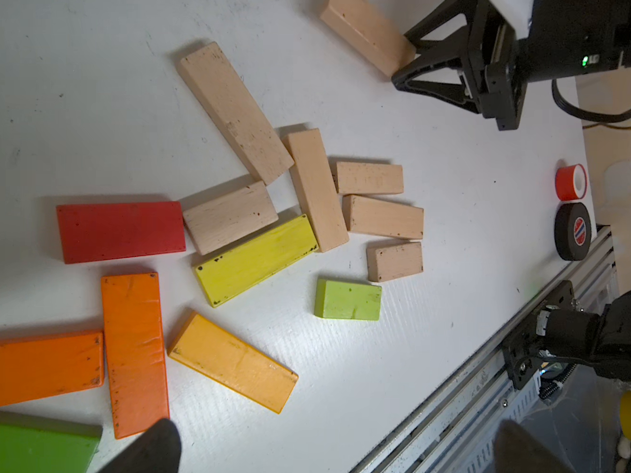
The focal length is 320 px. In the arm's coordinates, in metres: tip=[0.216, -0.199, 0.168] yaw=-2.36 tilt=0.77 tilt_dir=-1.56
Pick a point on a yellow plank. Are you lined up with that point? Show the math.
Yellow plank: at (207, 349)
Where the gripper would land if lowered vertically: (219, 349)
Gap right in the image ~ -0.008 m
Gap up in the image ~ 0.001 m
Image right, in the arm's axes = (cos(yaw), sin(yaw)) = (cos(-2.36), sin(-2.36)) = (-0.710, -0.704)
Image up, in the arm's axes = (-sin(yaw), cos(yaw)) = (0.704, -0.710)
Move = gap right * image right + gap up * image up = -0.008 * (-0.710, -0.704) + 0.001 * (0.704, -0.710) = (0.006, 0.005) m
Target = tip + move = (0.216, -0.199) + (0.006, 0.005) = (0.222, -0.194) m
Length of the move = sqrt(0.006**2 + 0.005**2) = 0.008 m
Lined up (within 0.02 m)? 0.008 < 0.02, so yes
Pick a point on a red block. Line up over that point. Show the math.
Red block: at (132, 229)
Where the gripper would land if lowered vertically: (219, 349)
Gap right in the image ~ -0.050 m
Gap up in the image ~ 0.071 m
Image right, in the arm's axes = (cos(yaw), sin(yaw)) = (cos(-2.36), sin(-2.36)) = (-0.710, -0.704)
Image up, in the arm's axes = (-sin(yaw), cos(yaw)) = (0.704, -0.710)
Move = gap right * image right + gap up * image up = -0.050 * (-0.710, -0.704) + 0.071 * (0.704, -0.710) = (0.085, -0.015) m
Target = tip + move = (0.216, -0.199) + (0.085, -0.015) = (0.301, -0.214) m
Length of the move = sqrt(0.085**2 + (-0.015)**2) = 0.086 m
Lined up already (within 0.02 m)? 0.086 >= 0.02, so no
